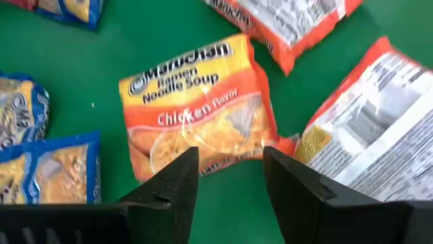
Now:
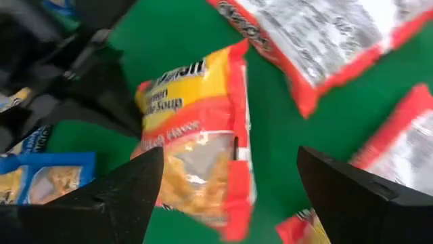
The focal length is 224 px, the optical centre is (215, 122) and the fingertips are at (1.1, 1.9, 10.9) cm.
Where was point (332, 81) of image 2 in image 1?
[304, 42]
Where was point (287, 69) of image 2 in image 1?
[267, 36]
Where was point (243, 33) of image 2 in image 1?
[227, 16]
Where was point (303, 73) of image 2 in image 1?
[281, 37]
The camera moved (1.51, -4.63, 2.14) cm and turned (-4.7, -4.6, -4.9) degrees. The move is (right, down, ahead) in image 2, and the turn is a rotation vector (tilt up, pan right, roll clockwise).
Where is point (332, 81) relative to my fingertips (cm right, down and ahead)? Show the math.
In image 1: (304, 42)
Lens distortion: small
Corrected for the turn = (304, 42) rotated by (4.7, 4.6, 4.9) degrees = (337, 26)
Parallax in y = 26 - 81 = -55 px
Pixels from centre = 26 - 122 = -96 px
Depth = (focal length · move down - pixels from centre · move ahead) / parallax = (224 · (-4.63) - (-96) · 2.14) / (-55) = (-1037.12 - (-205.44)) / (-55) = -831.68 / (-55) = 15.1 cm
Right of the camera = (x - centre x) · depth / focal length = (332 - 215) · 15.1 / 224 = 7.9 cm
Down from the camera = (y - centre y) · depth / focal length = (81 - 122) · 15.1 / 224 = -2.8 cm
From the fingertips = (right, down, depth) - fingertips = (7.9, -2.8, 15.1) - (1.1, 1.9, 10.9) = (6.8, -4.7, 4.2) cm
Between the fingers? no
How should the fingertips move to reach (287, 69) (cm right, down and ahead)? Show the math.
In image 1: (267, 36)
Lens distortion: small
Corrected for the turn = (267, 36) rotated by (4.7, 4.6, 4.9) degrees = (297, 18)
Parallax in y = 18 - 69 = -51 px
Pixels from centre = 18 - 122 = -104 px
Depth = (focal length · move down - pixels from centre · move ahead) / parallax = (224 · (-4.63) - (-104) · 2.14) / (-51) = (-1037.12 - (-222.56)) / (-51) = -814.56 / (-51) = 16.0 cm
Right of the camera = (x - centre x) · depth / focal length = (287 - 215) · 16.0 / 224 = 5.1 cm
Down from the camera = (y - centre y) · depth / focal length = (69 - 122) · 16.0 / 224 = -3.8 cm
From the fingertips = (right, down, depth) - fingertips = (5.1, -3.8, 16.0) - (1.1, 1.9, 10.9) = (4.0, -5.7, 5.1) cm
Between the fingers? no
